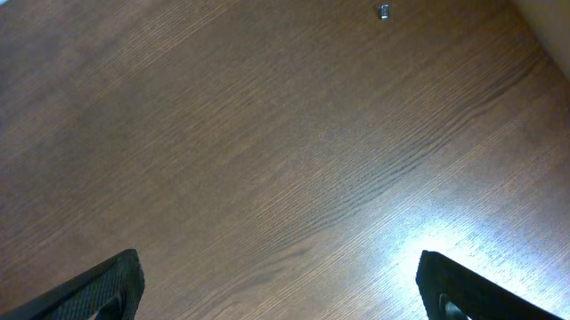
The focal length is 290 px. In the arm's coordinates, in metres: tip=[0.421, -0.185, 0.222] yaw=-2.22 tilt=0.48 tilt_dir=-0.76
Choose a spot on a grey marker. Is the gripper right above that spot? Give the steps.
Grey marker: at (385, 17)
Spot straight below the gripper: (271, 199)
Offset right in the image ≈ 0.133 m
Offset up in the image ≈ 0.215 m
Image right, in the arm's axes = (cos(yaw), sin(yaw)) = (cos(-2.22), sin(-2.22)) = (-0.605, -0.797)
Image up, in the arm's axes = (-sin(yaw), cos(yaw)) = (0.797, -0.605)
Move = offset right * image right + offset up * image up = 0.133 * (-0.605, -0.797) + 0.215 * (0.797, -0.605) = (0.091, -0.236) m
New position = tip + move = (0.421, -0.185) + (0.091, -0.236) = (0.512, -0.421) m
Distance to move = sqrt(0.091^2 + (-0.236)^2) = 0.253 m
Lined up (within 0.02 m)? 0.253 >= 0.02, so no
